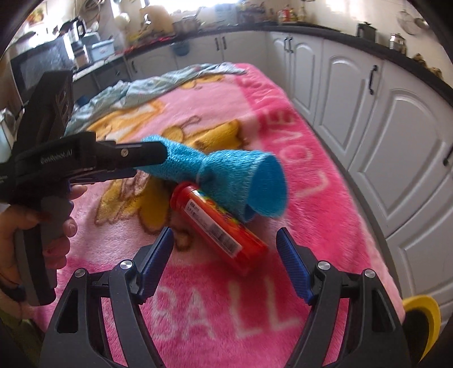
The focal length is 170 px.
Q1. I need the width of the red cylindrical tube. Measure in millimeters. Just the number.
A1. 27

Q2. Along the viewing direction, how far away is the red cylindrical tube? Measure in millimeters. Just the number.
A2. 111

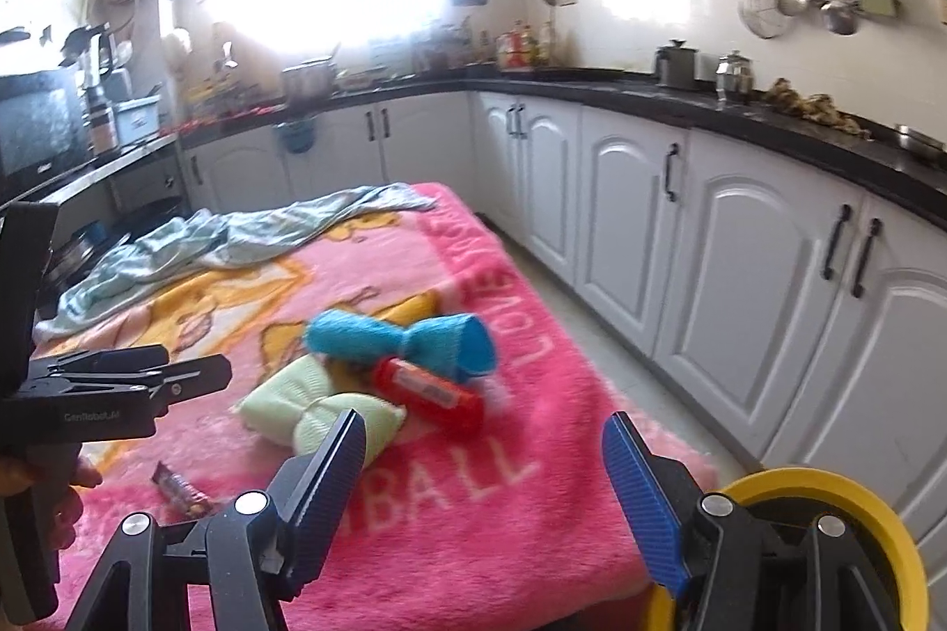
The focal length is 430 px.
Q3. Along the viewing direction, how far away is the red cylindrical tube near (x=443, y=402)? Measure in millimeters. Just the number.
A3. 301

